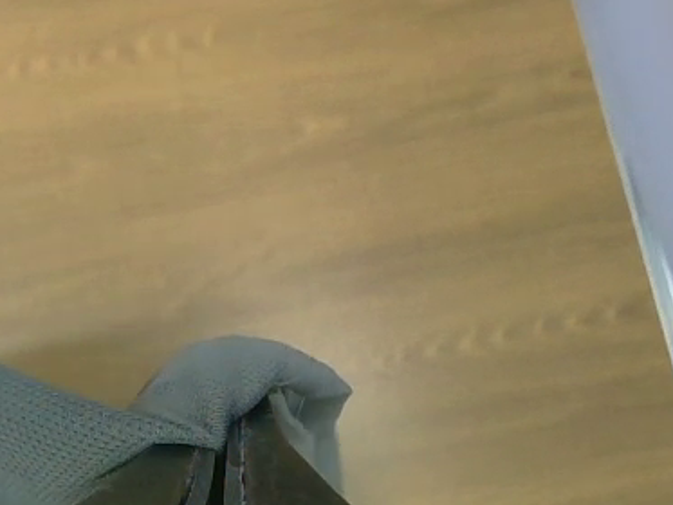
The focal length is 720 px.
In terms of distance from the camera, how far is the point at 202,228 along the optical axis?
456mm

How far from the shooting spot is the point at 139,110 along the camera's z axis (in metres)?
0.470

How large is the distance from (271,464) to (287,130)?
40.4 cm

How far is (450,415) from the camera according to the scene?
17.75 inches

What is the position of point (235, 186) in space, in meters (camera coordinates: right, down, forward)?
(-0.067, -0.043, 0.467)

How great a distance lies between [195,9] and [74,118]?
113 millimetres

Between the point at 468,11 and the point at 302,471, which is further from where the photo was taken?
the point at 468,11

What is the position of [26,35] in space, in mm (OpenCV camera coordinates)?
(-210, -147, 471)

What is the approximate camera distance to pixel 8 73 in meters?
0.462

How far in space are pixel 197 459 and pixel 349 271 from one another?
370mm

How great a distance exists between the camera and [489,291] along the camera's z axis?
47.5 cm

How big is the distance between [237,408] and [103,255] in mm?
348

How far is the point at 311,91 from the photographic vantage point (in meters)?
0.492

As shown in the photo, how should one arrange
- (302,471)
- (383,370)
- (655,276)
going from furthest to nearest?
1. (655,276)
2. (383,370)
3. (302,471)

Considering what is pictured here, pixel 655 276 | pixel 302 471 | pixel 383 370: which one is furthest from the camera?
pixel 655 276

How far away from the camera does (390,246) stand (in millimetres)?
473

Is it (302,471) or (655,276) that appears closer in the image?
(302,471)

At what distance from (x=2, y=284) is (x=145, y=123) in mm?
139

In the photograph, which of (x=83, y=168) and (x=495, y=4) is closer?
(x=83, y=168)

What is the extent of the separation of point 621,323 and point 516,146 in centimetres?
13.6

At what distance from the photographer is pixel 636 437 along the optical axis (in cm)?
46.6

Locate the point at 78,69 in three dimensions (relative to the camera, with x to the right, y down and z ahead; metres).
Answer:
(-0.173, -0.123, 0.470)

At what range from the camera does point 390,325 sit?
18.08 inches
